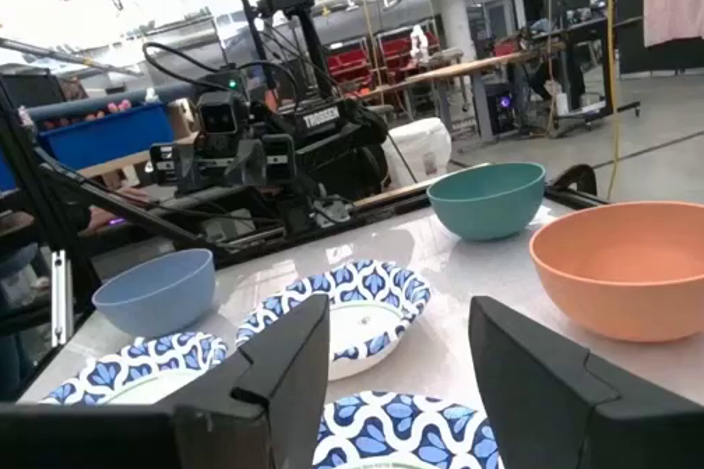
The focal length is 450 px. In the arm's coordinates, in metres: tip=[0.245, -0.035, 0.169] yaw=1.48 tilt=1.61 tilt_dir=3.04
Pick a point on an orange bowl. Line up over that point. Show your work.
Orange bowl: pixel (644, 264)
Going straight down, the gripper lands: below the image
Error right in the image ~ 0.214 m
Error up in the image ~ 0.270 m
Image right, in the arm's axes = (cos(yaw), sin(yaw)) = (cos(1.48), sin(1.48)) = (0.091, 0.996)
Image up, in the arm's axes = (-sin(yaw), cos(yaw)) = (-0.996, 0.091)
Move = error right * image right + error up * image up = 0.214 * (0.091, 0.996) + 0.270 * (-0.996, 0.091) = (-0.249, 0.238) m
Goal = tip + move = (0.245, -0.035) + (-0.249, 0.238) = (-0.004, 0.203) m
Distance to move = sqrt((-0.249)**2 + 0.238**2) = 0.344 m
Lined up before moving (within 0.02 m)? 0.344 >= 0.02, so no
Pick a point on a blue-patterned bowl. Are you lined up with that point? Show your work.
Blue-patterned bowl: pixel (380, 293)
Going straight down, the gripper lands: below the image
Error right in the image ~ -0.021 m
Error up in the image ~ 0.338 m
Image right, in the arm's axes = (cos(yaw), sin(yaw)) = (cos(1.48), sin(1.48)) = (0.091, 0.996)
Image up, in the arm's axes = (-sin(yaw), cos(yaw)) = (-0.996, 0.091)
Move = error right * image right + error up * image up = -0.021 * (0.091, 0.996) + 0.338 * (-0.996, 0.091) = (-0.339, 0.010) m
Goal = tip + move = (0.245, -0.035) + (-0.339, 0.010) = (-0.094, -0.025) m
Distance to move = sqrt((-0.339)**2 + 0.010**2) = 0.339 m
Lined up (within 0.02 m)? 0.339 >= 0.02, so no
